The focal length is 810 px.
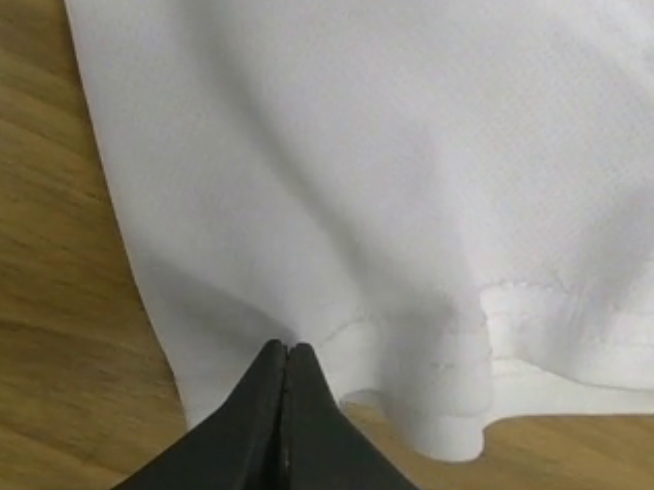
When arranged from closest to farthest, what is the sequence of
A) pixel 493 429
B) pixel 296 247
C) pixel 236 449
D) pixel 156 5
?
pixel 236 449, pixel 156 5, pixel 296 247, pixel 493 429

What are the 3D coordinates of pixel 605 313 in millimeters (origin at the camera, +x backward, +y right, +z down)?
(-177, 61, 15)

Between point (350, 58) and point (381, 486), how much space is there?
89 mm

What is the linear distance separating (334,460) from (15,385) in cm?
9.3

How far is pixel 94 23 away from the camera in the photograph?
0.136 meters

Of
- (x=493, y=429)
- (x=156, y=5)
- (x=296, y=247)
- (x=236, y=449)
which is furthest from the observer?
(x=493, y=429)

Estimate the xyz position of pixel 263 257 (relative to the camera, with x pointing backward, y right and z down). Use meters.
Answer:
(-0.158, -0.012, 0.002)

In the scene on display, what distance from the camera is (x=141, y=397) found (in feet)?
0.548

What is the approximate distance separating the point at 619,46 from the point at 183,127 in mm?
86

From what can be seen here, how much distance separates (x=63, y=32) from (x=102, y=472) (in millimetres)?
92

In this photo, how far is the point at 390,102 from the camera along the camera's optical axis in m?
0.154

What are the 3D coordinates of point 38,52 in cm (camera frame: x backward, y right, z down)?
(-13.6, -4.8, -3.2)

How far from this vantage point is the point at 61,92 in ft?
0.457

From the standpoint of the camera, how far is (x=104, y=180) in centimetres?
14.7

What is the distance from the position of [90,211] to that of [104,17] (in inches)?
1.38

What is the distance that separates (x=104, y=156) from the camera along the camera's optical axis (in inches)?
5.70

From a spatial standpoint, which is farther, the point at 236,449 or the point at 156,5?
the point at 156,5

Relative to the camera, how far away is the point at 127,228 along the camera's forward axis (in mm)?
151

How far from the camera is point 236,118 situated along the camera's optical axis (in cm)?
14.8

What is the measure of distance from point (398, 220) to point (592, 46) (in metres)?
0.051

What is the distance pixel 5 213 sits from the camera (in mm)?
145

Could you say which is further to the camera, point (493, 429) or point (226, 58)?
point (493, 429)
